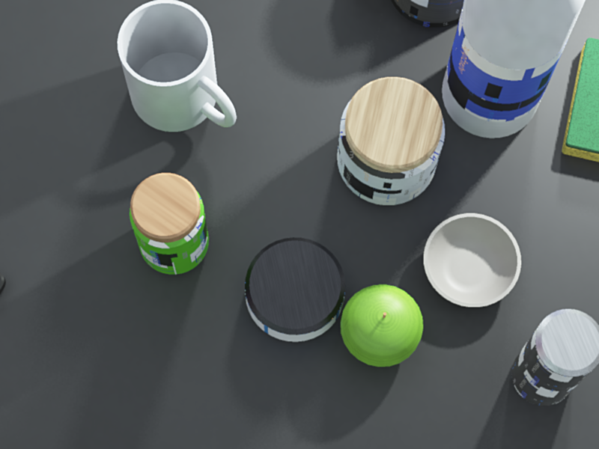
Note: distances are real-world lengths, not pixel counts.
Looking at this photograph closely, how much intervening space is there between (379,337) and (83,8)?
1.374ft

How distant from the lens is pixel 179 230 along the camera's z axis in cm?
118.5

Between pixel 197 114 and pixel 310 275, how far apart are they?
179 mm

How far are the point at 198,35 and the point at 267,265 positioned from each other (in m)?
0.21

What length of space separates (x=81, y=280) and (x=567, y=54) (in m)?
0.48

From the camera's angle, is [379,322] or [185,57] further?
[185,57]

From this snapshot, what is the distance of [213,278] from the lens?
1.28m

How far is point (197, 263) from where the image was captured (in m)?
1.28

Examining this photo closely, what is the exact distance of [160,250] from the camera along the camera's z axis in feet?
3.97

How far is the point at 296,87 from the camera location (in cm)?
133.8

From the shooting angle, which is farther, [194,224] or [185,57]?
[185,57]

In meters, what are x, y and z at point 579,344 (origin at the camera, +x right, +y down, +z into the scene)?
(0.214, 0.092, 1.133)

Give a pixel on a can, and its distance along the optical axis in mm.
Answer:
(295,289), 1246 mm

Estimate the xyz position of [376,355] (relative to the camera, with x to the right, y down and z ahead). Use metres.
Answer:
(0.064, 0.108, 1.217)

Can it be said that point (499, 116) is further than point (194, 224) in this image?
Yes

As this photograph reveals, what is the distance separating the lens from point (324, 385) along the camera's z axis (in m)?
1.26

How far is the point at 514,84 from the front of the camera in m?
1.21

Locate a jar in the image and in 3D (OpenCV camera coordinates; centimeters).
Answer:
(390,141), at (7.5, -6.9, 122.1)

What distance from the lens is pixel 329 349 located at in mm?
1267
